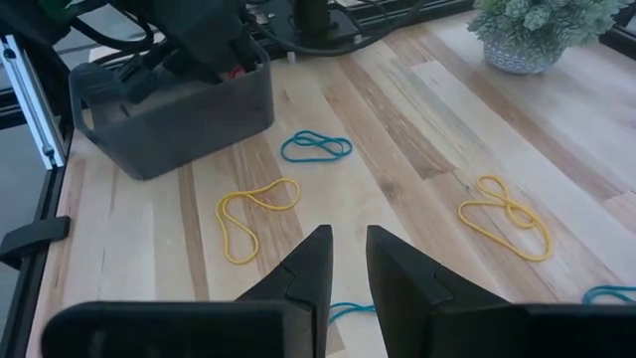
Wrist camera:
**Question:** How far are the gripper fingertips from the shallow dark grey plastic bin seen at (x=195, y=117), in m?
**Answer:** 0.267 m

